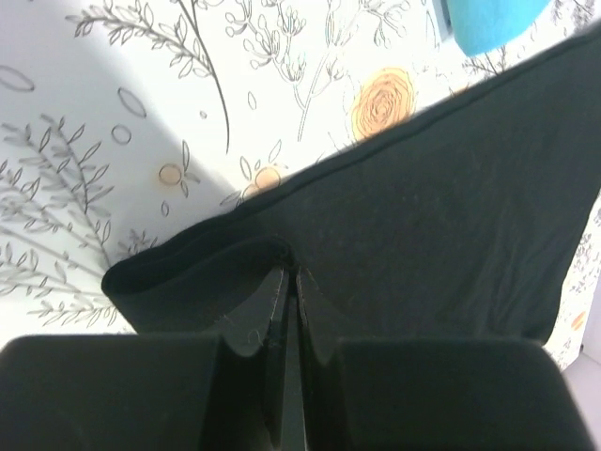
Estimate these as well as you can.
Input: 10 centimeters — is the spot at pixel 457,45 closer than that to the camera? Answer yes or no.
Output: No.
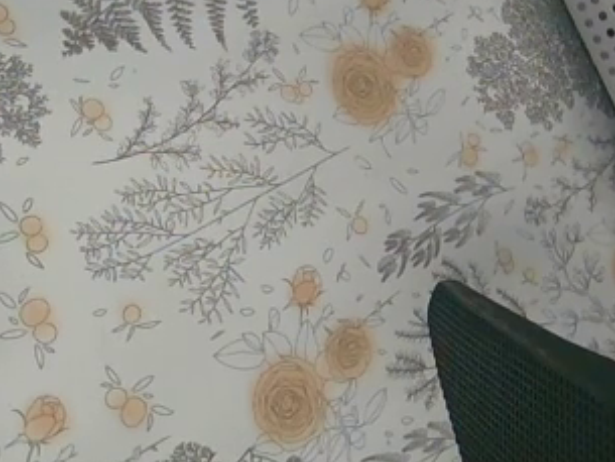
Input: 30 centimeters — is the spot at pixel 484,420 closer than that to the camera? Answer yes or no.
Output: Yes.
